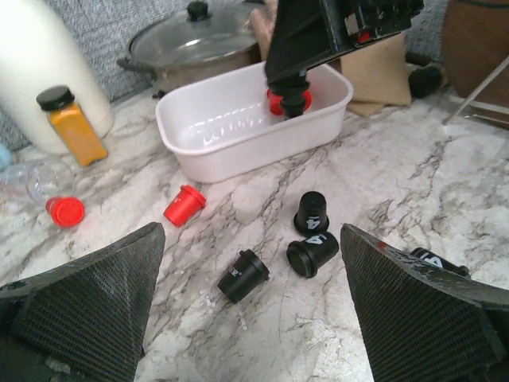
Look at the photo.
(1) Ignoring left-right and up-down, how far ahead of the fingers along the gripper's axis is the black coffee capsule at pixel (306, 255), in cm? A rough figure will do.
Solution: About 5 cm
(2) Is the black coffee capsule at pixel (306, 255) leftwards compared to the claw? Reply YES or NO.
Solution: NO
